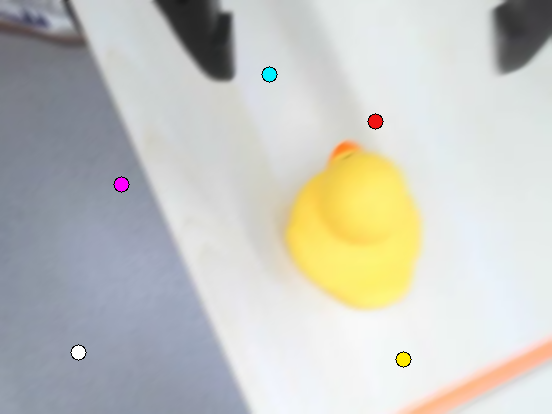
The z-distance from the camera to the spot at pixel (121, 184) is 74 cm.
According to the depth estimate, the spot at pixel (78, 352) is 76 cm from the camera.
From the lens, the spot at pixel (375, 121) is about 20 cm away.
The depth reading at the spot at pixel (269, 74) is 20 cm.
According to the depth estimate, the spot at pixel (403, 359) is 21 cm from the camera.
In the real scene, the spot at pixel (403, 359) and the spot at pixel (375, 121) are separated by 12 cm, point to point.
